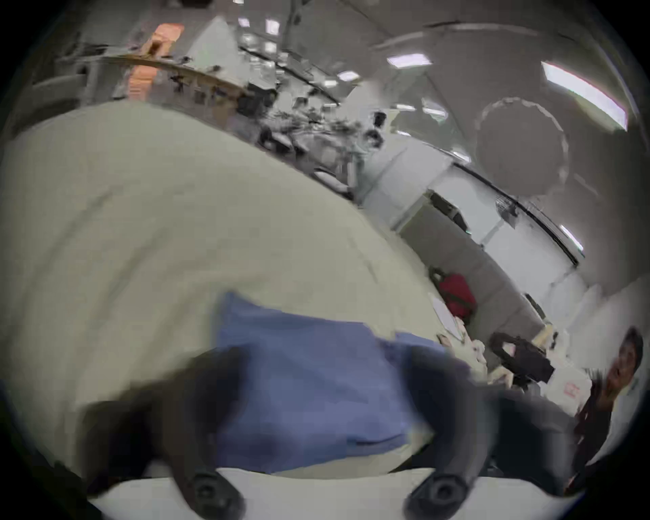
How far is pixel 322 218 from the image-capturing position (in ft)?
1.94

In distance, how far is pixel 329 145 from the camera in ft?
11.35

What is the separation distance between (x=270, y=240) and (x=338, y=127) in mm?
2383

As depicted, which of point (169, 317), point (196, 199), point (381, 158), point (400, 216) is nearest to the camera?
point (169, 317)

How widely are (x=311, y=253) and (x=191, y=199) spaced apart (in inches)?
9.93

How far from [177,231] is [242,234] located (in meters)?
0.11

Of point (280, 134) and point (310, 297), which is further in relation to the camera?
point (280, 134)

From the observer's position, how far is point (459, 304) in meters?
0.76

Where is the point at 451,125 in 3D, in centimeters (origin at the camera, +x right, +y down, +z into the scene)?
(511.8, -552.9, 543.6)

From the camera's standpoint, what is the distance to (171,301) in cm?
14.8

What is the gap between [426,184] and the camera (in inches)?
99.98

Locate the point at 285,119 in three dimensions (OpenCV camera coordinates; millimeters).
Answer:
(-748, -2635, 2912)

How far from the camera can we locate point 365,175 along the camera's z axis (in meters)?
3.62

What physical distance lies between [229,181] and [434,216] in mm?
1255

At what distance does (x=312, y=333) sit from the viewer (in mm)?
228

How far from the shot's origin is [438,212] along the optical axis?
1158mm

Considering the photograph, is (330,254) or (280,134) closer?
(330,254)

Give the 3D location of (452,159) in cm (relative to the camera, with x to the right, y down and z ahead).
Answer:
(193.1, -153.3, 225.1)

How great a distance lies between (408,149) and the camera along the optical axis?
2.89 meters

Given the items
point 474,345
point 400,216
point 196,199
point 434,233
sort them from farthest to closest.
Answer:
1. point 400,216
2. point 434,233
3. point 474,345
4. point 196,199

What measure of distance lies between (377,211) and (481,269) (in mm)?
2543

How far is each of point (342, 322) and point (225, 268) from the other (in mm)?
181
